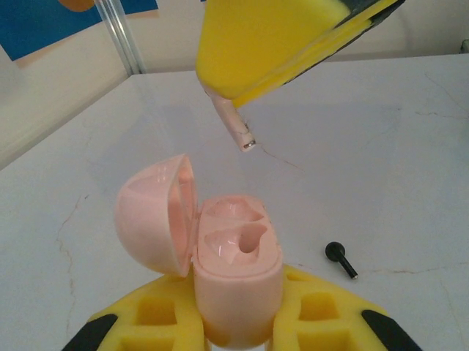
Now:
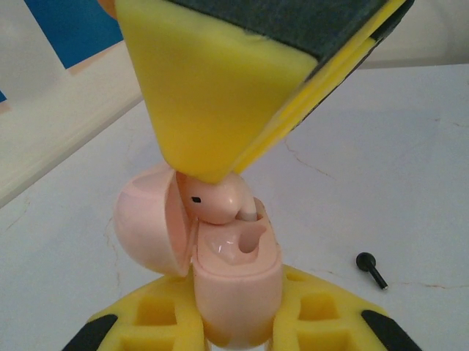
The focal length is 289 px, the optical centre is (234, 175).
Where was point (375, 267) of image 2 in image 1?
[344, 256]
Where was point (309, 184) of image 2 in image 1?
[277, 176]
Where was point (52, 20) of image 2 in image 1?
out of view
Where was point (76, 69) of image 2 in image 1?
[25, 62]
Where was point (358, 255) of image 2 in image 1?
[327, 245]
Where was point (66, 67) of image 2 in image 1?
[12, 59]
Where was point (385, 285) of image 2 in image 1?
[355, 274]
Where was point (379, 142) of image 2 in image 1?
[345, 131]
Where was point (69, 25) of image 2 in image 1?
[15, 12]
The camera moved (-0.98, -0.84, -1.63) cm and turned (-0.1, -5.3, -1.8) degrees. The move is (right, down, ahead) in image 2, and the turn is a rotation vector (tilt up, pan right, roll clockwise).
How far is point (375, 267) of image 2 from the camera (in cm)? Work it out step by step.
Match in image 1: (344, 256)
Lens distortion: small
Without the rotation = (344, 256) rotated by (0.1, 5.3, 1.8) degrees = (373, 263)
Parallax in y = 263 − 267 = -4 px, too small to triangulate
Depth by eye ≈ 24.5 cm
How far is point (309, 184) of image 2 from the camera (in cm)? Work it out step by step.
Match in image 1: (277, 176)
Lens distortion: small
Without the rotation = (277, 176) rotated by (0.1, 5.3, 1.8) degrees = (305, 177)
Parallax in y = 177 − 184 = -7 px, too small to triangulate
Depth by eye ≈ 34.0 cm
